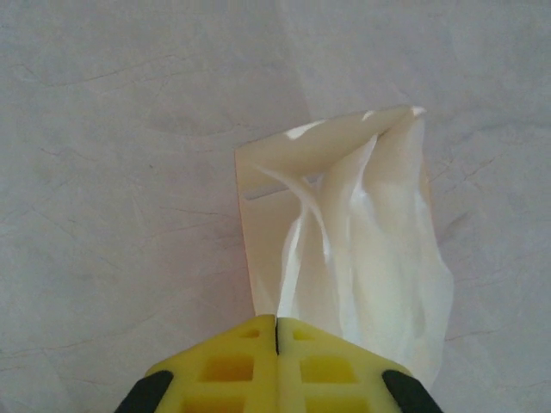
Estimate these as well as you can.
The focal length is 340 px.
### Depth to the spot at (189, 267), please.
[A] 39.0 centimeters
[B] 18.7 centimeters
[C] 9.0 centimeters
[B]

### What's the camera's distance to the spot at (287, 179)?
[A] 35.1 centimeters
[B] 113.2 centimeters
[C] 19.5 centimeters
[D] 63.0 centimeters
[C]

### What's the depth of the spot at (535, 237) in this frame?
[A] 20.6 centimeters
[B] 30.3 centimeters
[A]

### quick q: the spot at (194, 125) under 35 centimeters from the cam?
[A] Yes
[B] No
[A]

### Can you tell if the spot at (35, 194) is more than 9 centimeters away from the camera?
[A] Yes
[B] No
[A]

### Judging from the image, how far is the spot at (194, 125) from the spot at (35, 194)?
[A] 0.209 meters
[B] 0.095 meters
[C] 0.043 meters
[B]

